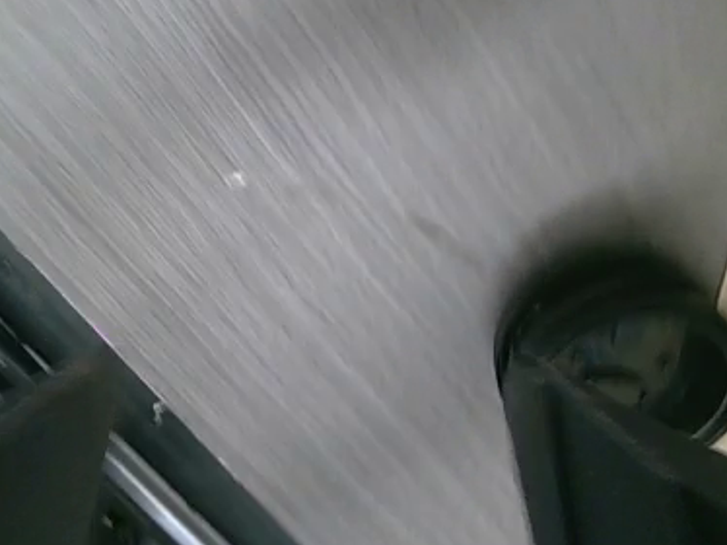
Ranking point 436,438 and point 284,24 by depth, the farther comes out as point 436,438.
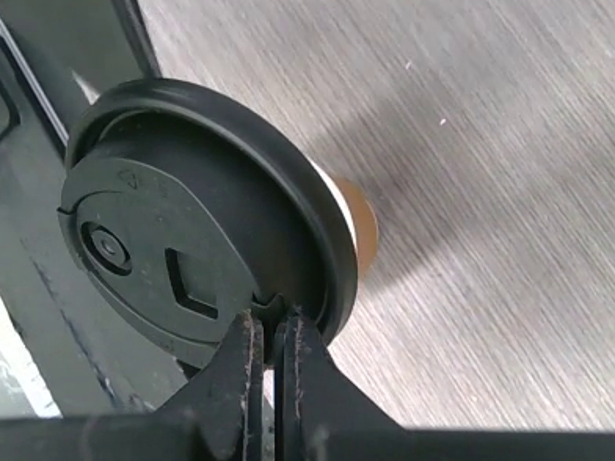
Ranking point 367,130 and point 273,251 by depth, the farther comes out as point 367,130.
